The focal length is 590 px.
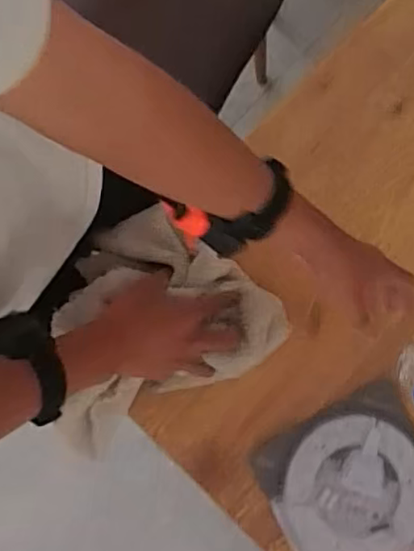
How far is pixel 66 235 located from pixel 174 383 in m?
0.19

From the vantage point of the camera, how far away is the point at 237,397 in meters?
0.67

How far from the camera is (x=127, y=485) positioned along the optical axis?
1.42 metres

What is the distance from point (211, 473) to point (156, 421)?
82 millimetres

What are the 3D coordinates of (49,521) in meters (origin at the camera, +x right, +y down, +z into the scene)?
(-0.332, 0.532, 1.458)

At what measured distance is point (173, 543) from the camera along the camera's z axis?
1.40 m

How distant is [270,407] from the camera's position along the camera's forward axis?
666 mm

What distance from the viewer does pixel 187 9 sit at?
3.374ft

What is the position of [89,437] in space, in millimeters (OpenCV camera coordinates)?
(-122, 172, 703)

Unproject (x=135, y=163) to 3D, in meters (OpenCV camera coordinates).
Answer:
(-0.047, -0.078, 0.409)

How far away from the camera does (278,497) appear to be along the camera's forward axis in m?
0.66

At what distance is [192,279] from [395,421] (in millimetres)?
271

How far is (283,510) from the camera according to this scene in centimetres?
66.0

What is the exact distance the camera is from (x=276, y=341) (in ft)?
2.12

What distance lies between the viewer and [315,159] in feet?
2.22

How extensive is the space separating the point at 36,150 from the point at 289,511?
44.7 centimetres

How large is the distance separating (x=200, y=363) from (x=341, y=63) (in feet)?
1.23

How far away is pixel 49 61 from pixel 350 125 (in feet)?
1.42
